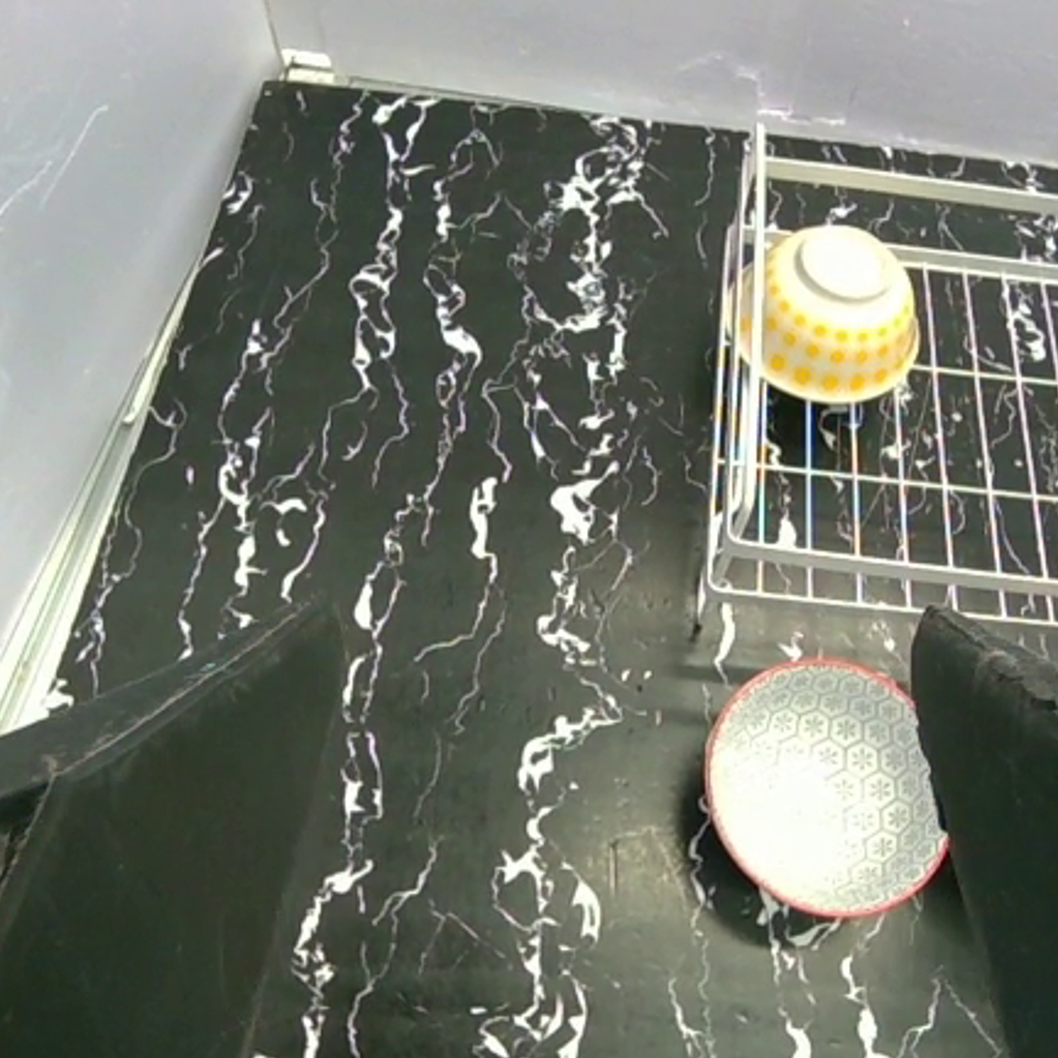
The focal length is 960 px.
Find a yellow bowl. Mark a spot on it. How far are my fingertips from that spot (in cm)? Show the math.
Where the fingertips would meet: pixel (624, 614), depth ≈ 14.9 cm
Yellow bowl: pixel (841, 331), depth ≈ 53.6 cm
Ahead = object depth - fingertip depth = 53.6 - 14.9 = 38.7 cm
Right of the fingertips ≈ 11.6 cm
Down from the fingertips ≈ -10.8 cm
Straight-line distance = sqrt(ahead^2 + right^2 + down^2) = sqrt(38.7^2 + 11.6^2 + (-10.8)^2) = 41.8 cm
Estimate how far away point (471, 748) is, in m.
0.487
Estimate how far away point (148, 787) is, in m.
0.089
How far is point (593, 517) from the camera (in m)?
0.560
